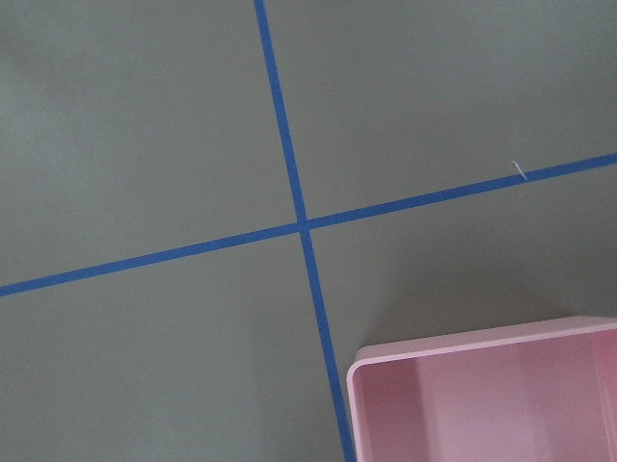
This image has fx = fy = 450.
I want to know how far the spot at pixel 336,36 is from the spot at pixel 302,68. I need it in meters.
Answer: 0.05
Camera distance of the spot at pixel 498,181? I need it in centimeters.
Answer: 44
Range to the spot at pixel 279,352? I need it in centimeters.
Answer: 44
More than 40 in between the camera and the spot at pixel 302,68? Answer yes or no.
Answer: No.
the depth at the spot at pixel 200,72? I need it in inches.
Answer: 18
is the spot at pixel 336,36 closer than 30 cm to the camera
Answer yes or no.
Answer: No.
